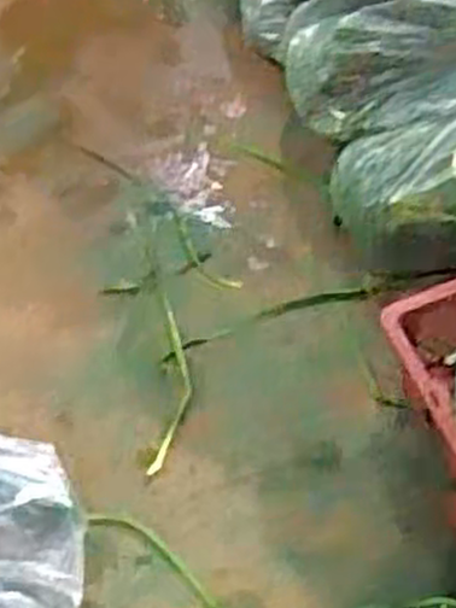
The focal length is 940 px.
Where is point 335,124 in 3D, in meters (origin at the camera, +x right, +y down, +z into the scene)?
(0.127, -0.209, 1.100)

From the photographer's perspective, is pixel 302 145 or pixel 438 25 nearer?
pixel 438 25

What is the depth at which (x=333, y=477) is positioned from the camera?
1.010 metres

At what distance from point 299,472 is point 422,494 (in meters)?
0.133

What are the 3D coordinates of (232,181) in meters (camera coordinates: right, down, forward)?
(0.006, -0.154, 1.196)

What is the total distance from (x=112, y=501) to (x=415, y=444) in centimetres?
32.8

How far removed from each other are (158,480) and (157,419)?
68 mm

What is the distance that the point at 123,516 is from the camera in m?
0.982

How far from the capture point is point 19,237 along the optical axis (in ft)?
3.842

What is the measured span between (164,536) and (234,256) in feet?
1.142

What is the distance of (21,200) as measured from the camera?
1.208 metres

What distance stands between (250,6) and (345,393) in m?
0.552

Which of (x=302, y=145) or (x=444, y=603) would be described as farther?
(x=302, y=145)

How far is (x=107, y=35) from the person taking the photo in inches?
51.10

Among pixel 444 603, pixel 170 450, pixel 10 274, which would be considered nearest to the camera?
pixel 444 603

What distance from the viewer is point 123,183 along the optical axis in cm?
122.9

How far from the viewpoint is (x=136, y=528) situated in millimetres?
975

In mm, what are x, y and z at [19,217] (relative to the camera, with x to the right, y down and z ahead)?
(-256, -106, 1192)

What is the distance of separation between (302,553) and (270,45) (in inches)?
26.39

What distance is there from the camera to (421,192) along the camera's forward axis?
1.031 meters

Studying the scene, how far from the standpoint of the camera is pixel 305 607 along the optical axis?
3.078ft

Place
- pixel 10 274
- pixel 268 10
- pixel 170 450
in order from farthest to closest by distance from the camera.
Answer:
pixel 268 10 > pixel 10 274 > pixel 170 450
